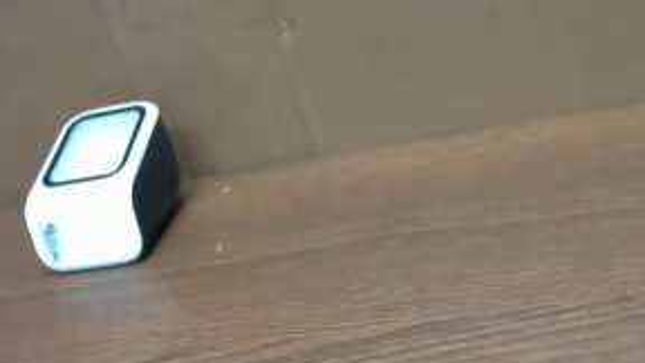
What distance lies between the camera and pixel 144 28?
2.126ft

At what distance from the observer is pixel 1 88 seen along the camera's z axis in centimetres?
70.5

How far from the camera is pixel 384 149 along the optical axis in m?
0.647

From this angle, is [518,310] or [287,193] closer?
[518,310]

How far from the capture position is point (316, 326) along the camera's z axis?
43.9cm

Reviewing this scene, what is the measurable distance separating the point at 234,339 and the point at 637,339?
9.15 inches

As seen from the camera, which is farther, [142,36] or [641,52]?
[142,36]

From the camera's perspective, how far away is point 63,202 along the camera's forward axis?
56.6 centimetres

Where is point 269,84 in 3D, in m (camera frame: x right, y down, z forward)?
(-0.044, -0.086, 0.649)

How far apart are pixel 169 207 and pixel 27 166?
0.200 meters

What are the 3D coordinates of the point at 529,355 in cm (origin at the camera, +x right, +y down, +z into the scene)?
(10.6, 8.9, 36.3)

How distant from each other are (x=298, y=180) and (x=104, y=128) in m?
0.164

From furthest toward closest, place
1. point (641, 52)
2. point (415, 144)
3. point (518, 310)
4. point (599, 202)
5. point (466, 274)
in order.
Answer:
point (415, 144), point (641, 52), point (599, 202), point (466, 274), point (518, 310)

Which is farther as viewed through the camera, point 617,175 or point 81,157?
point 81,157

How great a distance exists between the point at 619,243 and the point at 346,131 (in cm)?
29.3

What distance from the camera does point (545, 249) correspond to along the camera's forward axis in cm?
44.1

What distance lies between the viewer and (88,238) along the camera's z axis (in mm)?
572

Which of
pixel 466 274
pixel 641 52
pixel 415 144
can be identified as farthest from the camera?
pixel 415 144

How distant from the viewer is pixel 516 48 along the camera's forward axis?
1.938ft

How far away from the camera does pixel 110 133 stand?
2.006ft

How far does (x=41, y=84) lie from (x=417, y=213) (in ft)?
1.254

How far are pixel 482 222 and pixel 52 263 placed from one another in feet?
1.091

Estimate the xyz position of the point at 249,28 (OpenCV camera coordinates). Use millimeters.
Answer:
(-60, -131, 629)
